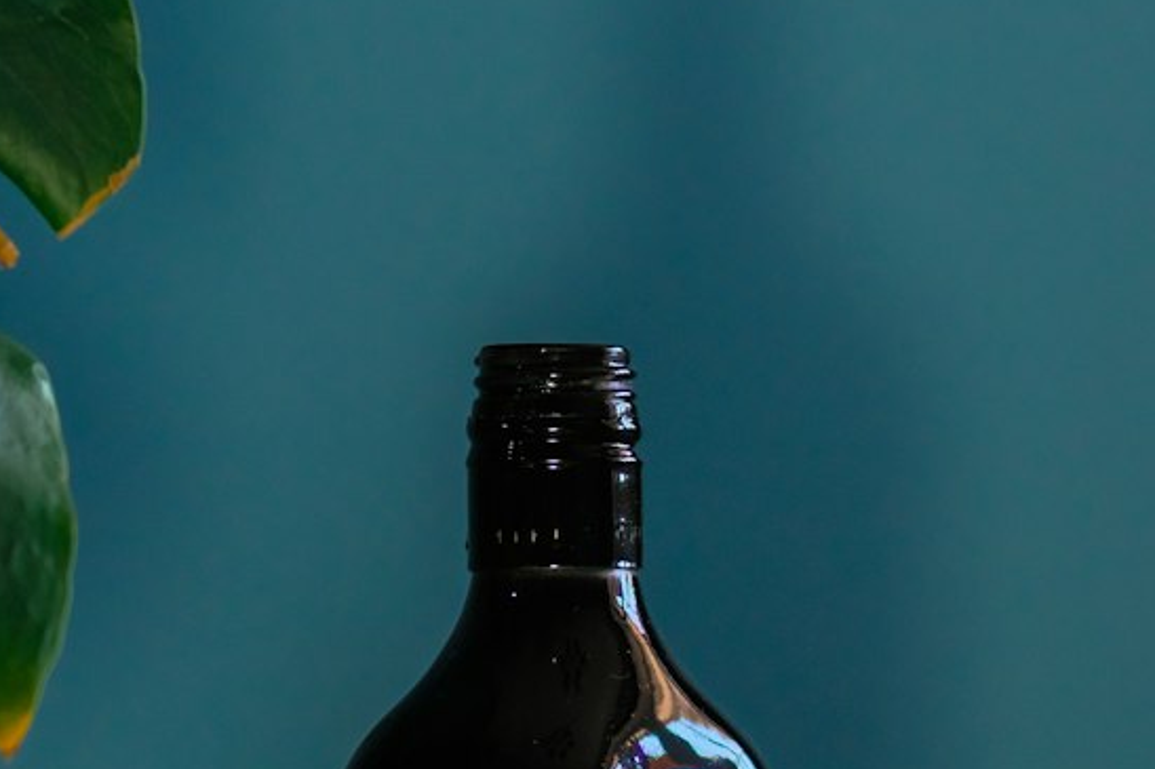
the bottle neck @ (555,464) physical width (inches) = 1.2
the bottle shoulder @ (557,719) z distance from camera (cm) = 76.9
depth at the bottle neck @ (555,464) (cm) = 78.3
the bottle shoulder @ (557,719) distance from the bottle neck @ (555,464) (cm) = 4.8
